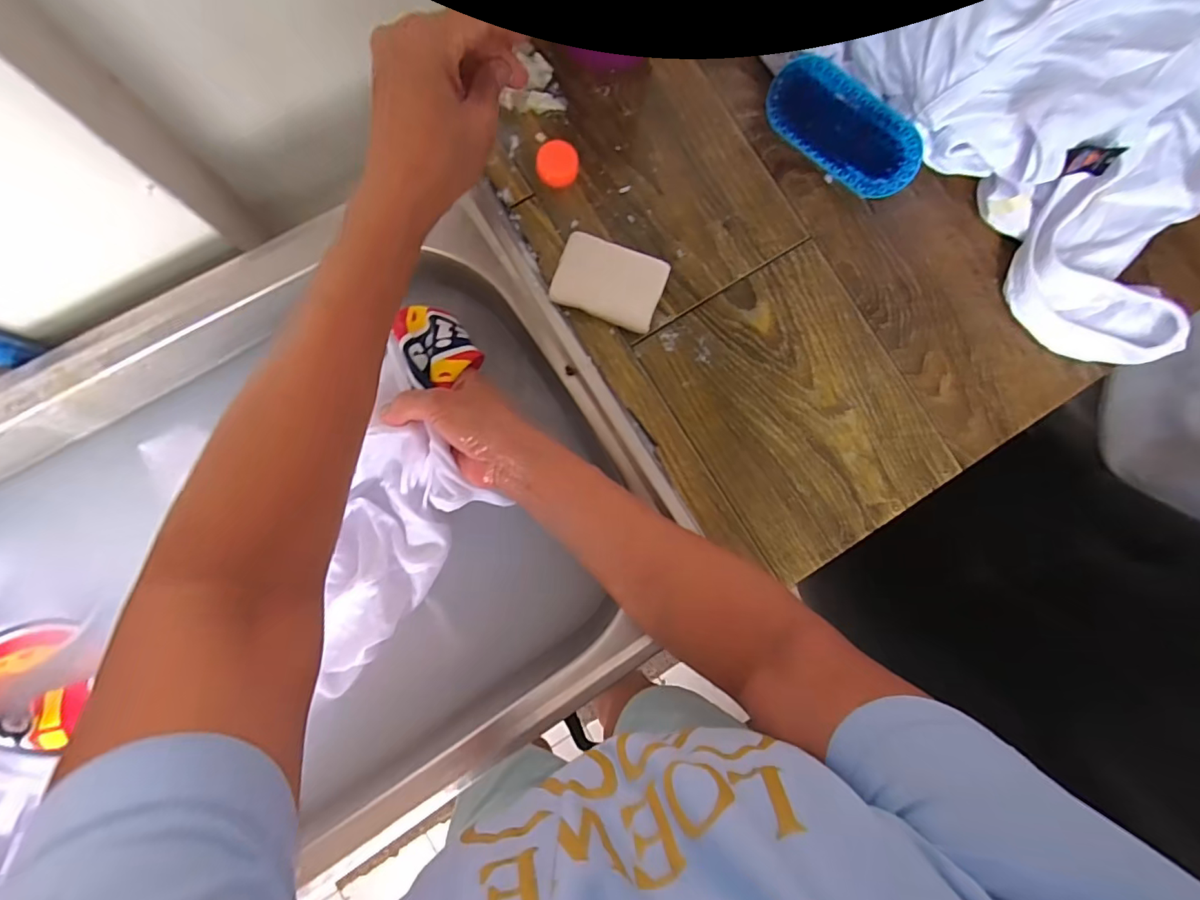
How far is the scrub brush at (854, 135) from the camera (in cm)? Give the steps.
Edges: (775, 74), (910, 182)
Actual size across the line of sight ≈ 13.6 cm
Size in the image = √((910 - 775)² + (182 - 74)²) = 173 px
Focal length ≈ 500 px
Depth = focal length × actual size / size in the image = 500 × 13.6 / 173 = 39.3 cm
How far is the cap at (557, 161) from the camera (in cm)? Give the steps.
Edges: (556, 139), (556, 189)
Actual size across the line of sight ≈ 3.9 cm
Size in the image = 189 - 139 = 50 px
Depth = focal length × actual size / size in the image = 500 × 3.9 / 50 = 39.0 cm
